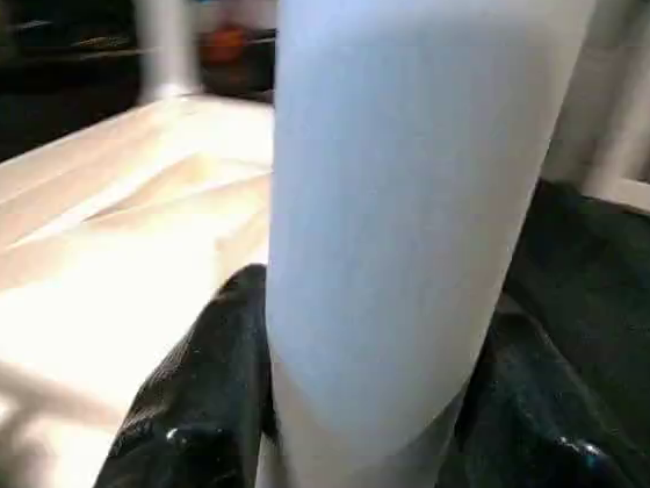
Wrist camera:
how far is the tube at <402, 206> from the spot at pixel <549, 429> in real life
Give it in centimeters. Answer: 3.7
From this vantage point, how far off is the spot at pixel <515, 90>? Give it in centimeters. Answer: 5.8
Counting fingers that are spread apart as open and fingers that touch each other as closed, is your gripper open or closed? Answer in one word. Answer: Open
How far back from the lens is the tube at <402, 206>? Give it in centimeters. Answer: 6.2
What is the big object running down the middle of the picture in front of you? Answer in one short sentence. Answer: It is a smooth white cylinder that looks like a tube.
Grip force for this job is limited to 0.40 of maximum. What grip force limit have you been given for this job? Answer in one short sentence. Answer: My grip force limit is 0.40 of maximum.
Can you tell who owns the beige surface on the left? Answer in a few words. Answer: No, I can't tell.
